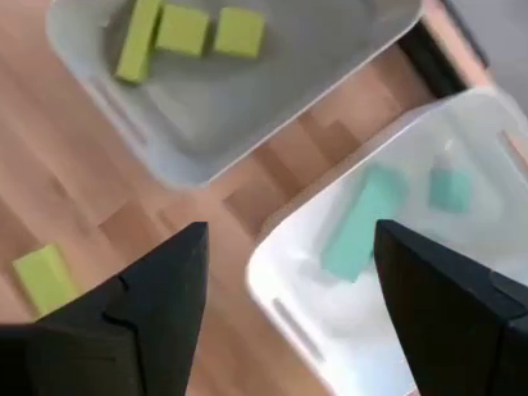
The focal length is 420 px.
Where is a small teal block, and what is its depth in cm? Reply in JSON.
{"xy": [376, 205], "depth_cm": 32.3}
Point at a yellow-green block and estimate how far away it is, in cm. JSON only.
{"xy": [40, 267], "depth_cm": 32.1}
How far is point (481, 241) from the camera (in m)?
0.34
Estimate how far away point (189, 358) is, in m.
0.09
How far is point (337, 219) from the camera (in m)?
0.34
